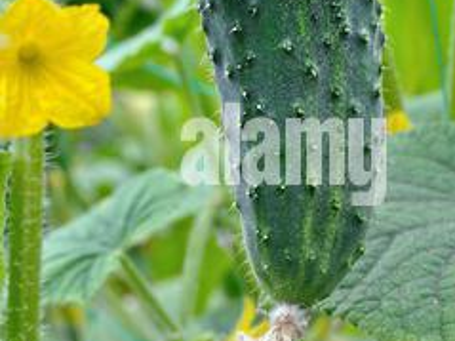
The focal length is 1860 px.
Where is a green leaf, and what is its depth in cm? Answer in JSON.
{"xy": [113, 233], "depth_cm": 64.4}
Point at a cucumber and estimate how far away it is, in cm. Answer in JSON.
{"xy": [288, 25], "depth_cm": 43.7}
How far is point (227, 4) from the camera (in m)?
0.444
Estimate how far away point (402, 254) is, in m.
0.499
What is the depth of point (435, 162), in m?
0.548
